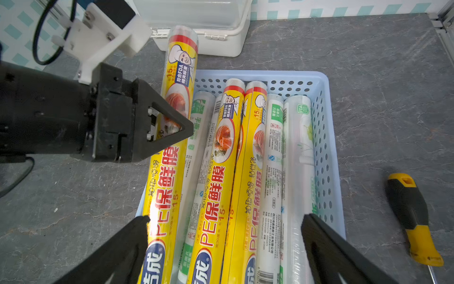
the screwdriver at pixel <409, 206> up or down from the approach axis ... Down.
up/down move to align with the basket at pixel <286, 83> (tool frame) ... 42 mm up.
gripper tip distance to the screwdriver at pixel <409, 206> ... 288 mm.
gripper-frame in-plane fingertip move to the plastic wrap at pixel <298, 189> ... 109 mm right, 79 mm down.
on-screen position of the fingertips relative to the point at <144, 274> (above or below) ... Above.
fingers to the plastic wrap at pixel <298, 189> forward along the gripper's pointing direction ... 116 mm.
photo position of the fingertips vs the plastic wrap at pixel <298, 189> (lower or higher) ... Lower.
